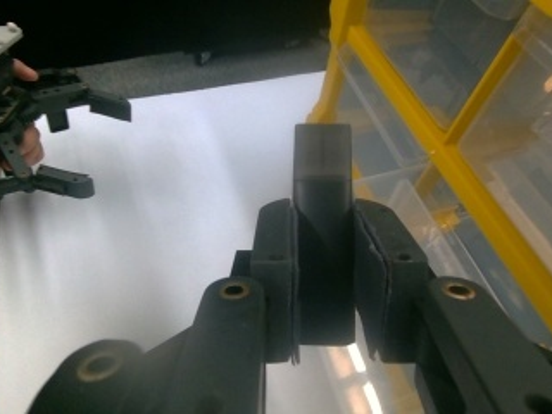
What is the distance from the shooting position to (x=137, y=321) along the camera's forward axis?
1.146 ft

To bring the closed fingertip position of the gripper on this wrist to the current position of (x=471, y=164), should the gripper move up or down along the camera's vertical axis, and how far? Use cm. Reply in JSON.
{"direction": "up", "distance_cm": 2.9}

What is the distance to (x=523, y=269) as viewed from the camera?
0.169 m

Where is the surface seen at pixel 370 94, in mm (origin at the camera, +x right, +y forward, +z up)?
(66, 260, 79)

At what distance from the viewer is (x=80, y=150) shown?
453 mm

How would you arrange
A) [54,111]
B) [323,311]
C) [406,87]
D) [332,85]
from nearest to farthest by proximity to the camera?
[323,311] < [406,87] < [332,85] < [54,111]

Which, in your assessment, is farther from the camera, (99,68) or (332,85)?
(99,68)

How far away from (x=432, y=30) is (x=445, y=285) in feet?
0.656

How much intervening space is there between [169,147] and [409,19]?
324mm

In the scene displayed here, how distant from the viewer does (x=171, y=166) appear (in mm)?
452

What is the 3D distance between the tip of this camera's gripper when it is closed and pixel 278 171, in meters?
0.352

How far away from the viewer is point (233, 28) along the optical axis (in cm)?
150.6

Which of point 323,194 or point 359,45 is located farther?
point 359,45

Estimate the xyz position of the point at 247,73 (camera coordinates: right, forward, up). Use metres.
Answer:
(-0.118, 1.572, 0.560)

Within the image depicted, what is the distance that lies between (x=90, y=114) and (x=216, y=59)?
1235 millimetres

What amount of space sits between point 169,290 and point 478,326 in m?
0.345

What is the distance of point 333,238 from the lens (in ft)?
0.291

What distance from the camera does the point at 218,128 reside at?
0.493m

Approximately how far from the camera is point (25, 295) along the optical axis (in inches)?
13.94

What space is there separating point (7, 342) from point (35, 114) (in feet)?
0.654

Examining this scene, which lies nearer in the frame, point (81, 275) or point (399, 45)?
point (399, 45)

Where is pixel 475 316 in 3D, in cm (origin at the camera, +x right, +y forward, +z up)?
(3.2, 5.9, -1.8)

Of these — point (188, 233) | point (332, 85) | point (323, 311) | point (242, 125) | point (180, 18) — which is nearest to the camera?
point (323, 311)

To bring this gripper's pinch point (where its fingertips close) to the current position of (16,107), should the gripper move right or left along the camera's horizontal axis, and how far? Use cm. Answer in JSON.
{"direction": "left", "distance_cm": 22.7}

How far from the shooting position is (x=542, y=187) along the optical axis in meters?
0.169

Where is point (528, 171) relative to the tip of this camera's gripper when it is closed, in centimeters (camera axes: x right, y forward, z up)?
(10.8, 6.2, 2.3)

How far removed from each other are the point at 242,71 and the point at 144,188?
1273 millimetres
